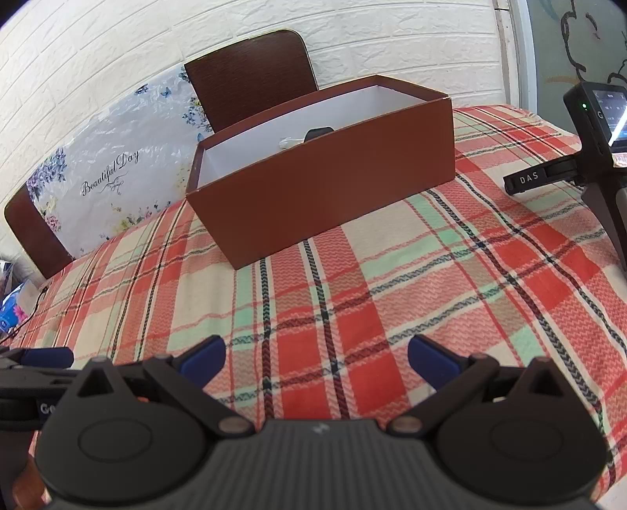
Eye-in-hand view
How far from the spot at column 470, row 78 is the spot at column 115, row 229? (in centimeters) 85.3
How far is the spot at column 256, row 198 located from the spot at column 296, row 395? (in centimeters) 17.1
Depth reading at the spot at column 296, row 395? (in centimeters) 17.9
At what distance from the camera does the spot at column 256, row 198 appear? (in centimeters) 25.4
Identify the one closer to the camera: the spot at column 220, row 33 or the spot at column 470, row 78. spot at column 220, row 33
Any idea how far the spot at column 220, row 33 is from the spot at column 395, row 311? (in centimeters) 52.0
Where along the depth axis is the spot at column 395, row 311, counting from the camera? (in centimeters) 20.4
